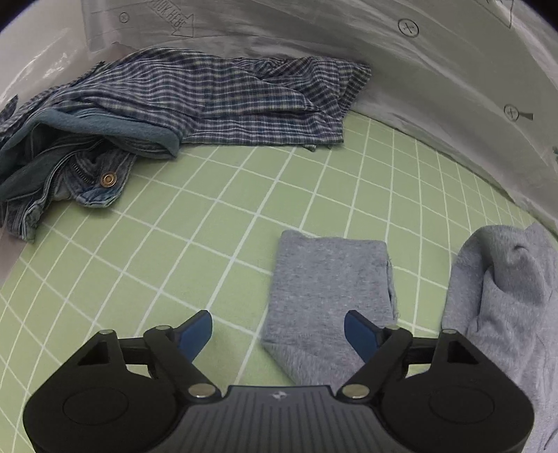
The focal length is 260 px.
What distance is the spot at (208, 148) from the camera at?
25.8 cm, roughly.
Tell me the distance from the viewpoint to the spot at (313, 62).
It's about 28.1 cm away.
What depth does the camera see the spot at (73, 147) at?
The camera is 17.9 cm from the spot at (73, 147).
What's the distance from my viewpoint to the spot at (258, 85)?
About 25.6 cm from the camera.
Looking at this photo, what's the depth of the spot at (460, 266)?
About 20.9 cm.
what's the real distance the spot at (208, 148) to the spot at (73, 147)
14.8 cm or so.
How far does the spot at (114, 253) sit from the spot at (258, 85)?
About 23.6 cm, straight-line.
